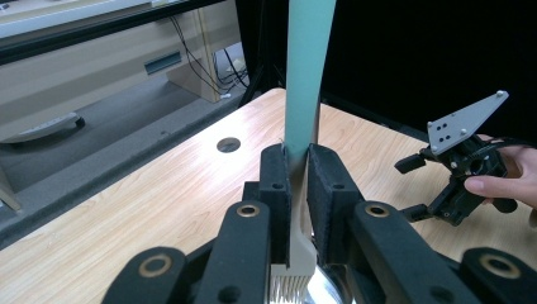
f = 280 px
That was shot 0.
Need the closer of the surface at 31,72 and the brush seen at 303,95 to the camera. brush seen at 303,95
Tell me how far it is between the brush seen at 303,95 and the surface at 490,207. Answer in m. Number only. 0.483
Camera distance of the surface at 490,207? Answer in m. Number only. 0.422
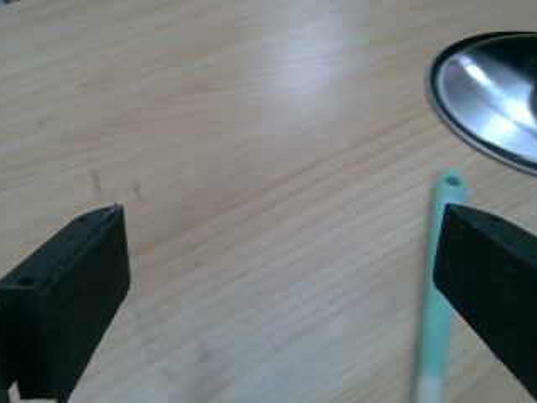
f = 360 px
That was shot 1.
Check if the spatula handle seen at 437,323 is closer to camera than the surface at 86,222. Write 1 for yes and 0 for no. 0
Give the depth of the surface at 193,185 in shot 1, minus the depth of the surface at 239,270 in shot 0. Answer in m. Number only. 0.148
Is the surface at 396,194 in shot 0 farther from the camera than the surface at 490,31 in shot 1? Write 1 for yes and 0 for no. 1
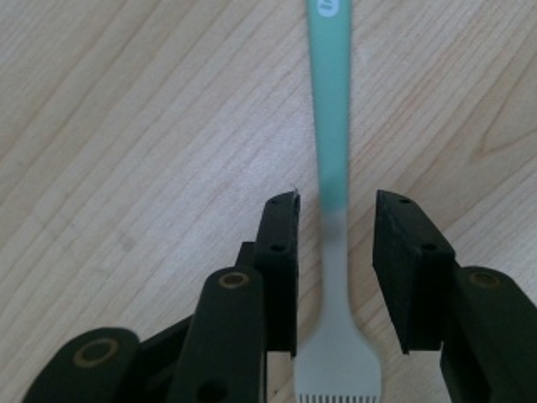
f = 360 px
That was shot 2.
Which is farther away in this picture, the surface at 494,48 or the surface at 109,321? surface at 109,321
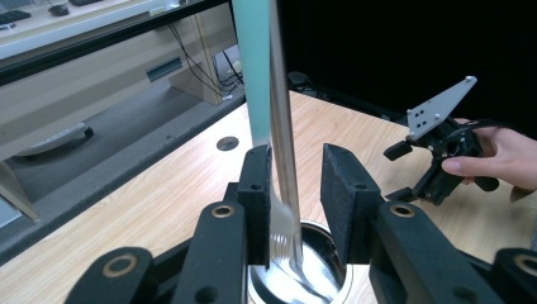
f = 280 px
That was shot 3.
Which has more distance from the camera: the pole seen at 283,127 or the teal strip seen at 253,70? pole
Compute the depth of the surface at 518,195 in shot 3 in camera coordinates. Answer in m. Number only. 0.358
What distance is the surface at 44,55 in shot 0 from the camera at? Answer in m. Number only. 1.078
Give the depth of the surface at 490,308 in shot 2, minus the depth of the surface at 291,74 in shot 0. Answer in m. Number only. -0.028
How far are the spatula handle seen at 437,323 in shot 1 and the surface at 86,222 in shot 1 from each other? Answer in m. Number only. 0.141
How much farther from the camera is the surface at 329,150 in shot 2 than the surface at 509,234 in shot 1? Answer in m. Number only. 0.045
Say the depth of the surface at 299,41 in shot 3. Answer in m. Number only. 1.187
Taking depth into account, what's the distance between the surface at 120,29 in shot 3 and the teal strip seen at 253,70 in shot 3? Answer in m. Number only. 1.153
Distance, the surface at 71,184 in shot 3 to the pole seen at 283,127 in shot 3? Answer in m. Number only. 1.601
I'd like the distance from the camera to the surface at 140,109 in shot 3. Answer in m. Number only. 1.948
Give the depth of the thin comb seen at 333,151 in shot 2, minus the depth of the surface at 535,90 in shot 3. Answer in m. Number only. -0.581
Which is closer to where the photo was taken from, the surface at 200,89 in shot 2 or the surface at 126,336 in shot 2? surface at 126,336 in shot 2
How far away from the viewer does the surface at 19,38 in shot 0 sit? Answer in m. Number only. 0.960
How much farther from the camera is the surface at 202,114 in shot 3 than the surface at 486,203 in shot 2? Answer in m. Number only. 1.691
